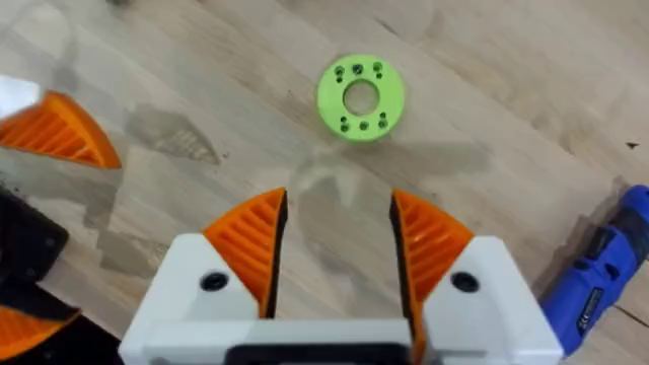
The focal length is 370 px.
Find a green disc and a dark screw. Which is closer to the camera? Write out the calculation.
Green disc: pixel (357, 67), depth ~ 38.1 cm
Dark screw: pixel (215, 280), depth ~ 11.6 cm
Depths: 11.6 < 38.1
Closer to the camera: dark screw
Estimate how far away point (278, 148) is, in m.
0.404
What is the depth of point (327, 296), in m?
0.413
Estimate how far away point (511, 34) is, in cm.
39.0
